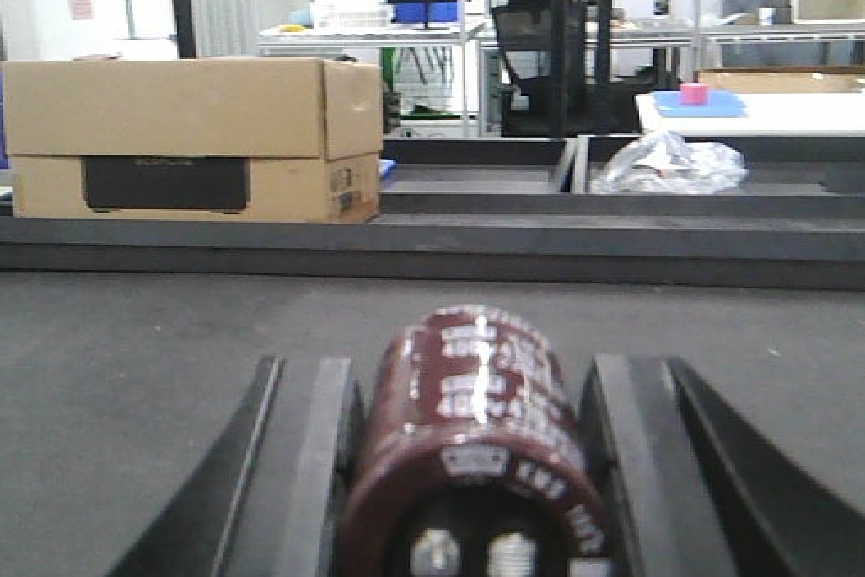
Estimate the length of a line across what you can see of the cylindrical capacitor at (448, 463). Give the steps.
Real span ≈ 2.5 cm
Edges: (356, 463), (585, 463)
Span in pixels = 585 − 356 = 229 px
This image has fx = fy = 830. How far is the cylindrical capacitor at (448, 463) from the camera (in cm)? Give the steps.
Distance from the camera = focal length × real span ÷ span in pixels = 830 × 2.5 ÷ 229 = 9.1 cm
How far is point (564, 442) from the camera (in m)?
0.092
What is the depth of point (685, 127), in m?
1.866
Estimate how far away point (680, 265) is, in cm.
98.6
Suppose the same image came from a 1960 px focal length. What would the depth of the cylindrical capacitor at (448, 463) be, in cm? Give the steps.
Distance from the camera = focal length × real span ÷ span in pixels = 1960 × 2.5 ÷ 229 = 21.4 cm
